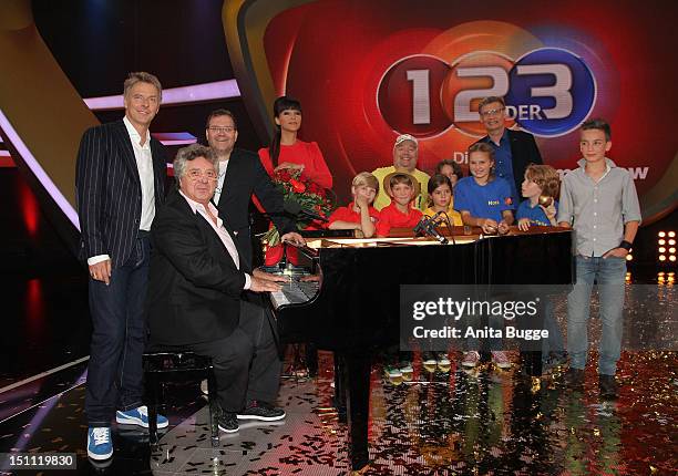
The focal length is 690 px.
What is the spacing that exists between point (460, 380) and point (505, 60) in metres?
5.09

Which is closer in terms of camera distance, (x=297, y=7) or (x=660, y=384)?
(x=660, y=384)

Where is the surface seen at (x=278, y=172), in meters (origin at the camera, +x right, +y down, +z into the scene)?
(-0.36, -0.39, 4.09)

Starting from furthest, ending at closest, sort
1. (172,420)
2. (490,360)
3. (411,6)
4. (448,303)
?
(411,6)
(490,360)
(172,420)
(448,303)

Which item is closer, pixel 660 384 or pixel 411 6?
pixel 660 384

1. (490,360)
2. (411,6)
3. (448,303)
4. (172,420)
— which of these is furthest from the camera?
(411,6)

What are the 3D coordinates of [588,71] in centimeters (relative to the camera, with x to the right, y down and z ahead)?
(293, -196, 815)

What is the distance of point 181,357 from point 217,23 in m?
6.27

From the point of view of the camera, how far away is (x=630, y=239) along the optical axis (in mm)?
3965

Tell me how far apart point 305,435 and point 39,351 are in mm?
2863

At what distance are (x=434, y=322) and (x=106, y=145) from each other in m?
1.70

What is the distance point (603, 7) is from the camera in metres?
8.11

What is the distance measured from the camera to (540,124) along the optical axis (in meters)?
8.16

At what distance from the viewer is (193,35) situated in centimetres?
853

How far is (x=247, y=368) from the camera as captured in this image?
327cm

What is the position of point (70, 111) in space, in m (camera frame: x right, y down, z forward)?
(-3.38, -1.59, 8.73)

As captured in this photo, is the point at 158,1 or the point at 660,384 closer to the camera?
the point at 660,384

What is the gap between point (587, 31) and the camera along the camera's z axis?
812 cm

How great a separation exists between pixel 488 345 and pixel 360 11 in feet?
18.1

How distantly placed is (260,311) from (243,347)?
1.33ft

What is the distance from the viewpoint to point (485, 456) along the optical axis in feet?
9.92

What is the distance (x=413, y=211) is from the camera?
4051 millimetres

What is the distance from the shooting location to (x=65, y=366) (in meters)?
4.84
